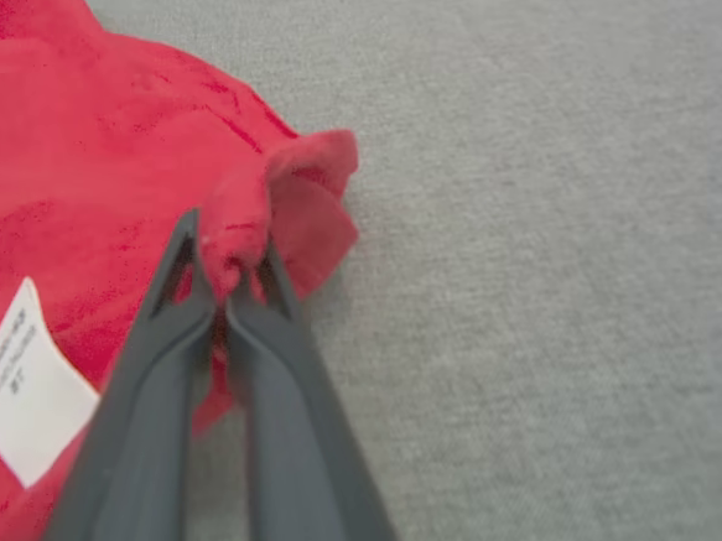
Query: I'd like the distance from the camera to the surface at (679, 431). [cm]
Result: 14.3 cm
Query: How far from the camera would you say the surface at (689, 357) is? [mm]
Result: 154 mm
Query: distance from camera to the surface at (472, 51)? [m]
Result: 0.235 m
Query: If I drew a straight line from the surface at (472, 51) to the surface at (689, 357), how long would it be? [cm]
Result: 13.4 cm
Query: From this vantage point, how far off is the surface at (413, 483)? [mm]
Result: 133 mm
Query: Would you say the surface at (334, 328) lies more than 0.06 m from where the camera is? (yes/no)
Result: yes
